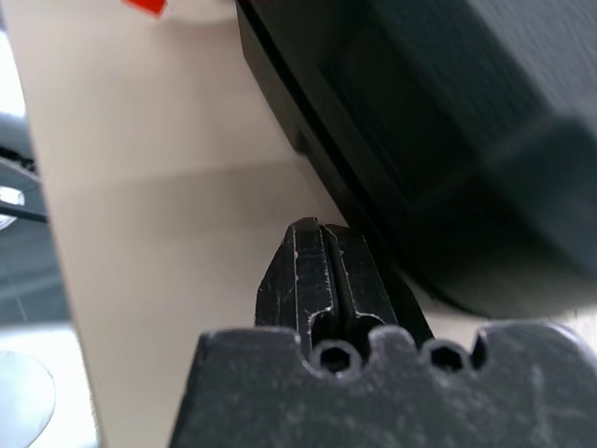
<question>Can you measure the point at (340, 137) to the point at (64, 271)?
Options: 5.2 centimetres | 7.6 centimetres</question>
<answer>7.6 centimetres</answer>
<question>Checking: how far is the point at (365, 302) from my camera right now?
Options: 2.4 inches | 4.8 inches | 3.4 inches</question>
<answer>2.4 inches</answer>
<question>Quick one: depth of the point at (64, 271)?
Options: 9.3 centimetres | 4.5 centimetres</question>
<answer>9.3 centimetres</answer>
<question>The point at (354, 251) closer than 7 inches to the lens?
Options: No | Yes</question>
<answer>Yes</answer>
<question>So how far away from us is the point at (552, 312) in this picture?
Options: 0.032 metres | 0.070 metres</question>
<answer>0.070 metres</answer>
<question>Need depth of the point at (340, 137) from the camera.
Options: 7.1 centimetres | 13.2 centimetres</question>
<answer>7.1 centimetres</answer>
